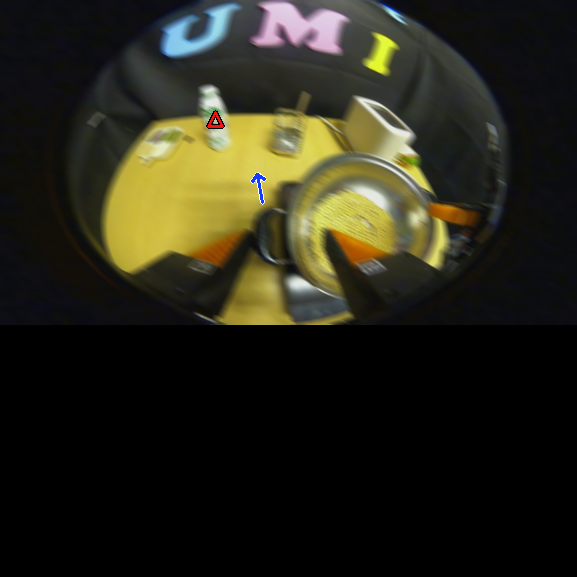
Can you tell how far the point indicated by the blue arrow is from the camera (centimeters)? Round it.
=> The camera is 34 cm from the point indicated by the blue arrow.
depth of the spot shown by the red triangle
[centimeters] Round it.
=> 31 cm or so.
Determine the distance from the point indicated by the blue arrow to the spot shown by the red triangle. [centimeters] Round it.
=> Best guess: 19 cm.
